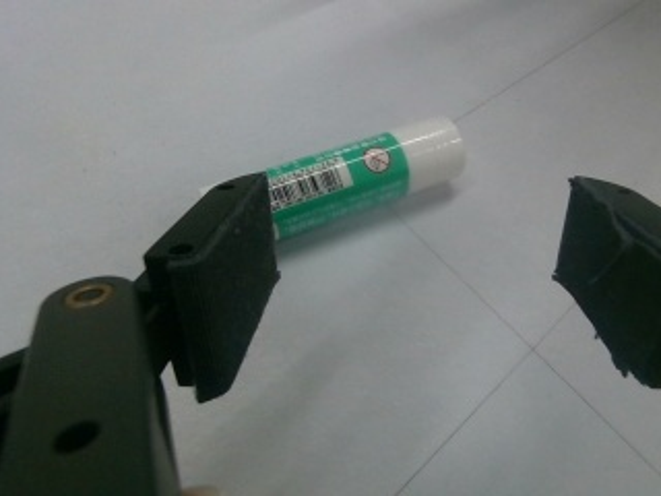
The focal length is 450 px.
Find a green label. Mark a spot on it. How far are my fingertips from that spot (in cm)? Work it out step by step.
Where the fingertips would meet: at (408, 228), depth ≈ 10.8 cm
Green label: at (335, 182), depth ≈ 15.5 cm
Ahead = object depth - fingertip depth = 15.5 - 10.8 = 4.7 cm
Right of the fingertips ≈ -2.3 cm
Down from the fingertips ≈ -1.8 cm
Total distance = √(ahead² + right² + down²) = √(4.7² + (-2.3)² + (-1.8)²) = 5.5 cm
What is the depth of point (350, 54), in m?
0.220
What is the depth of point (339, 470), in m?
0.131
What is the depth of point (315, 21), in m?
0.230
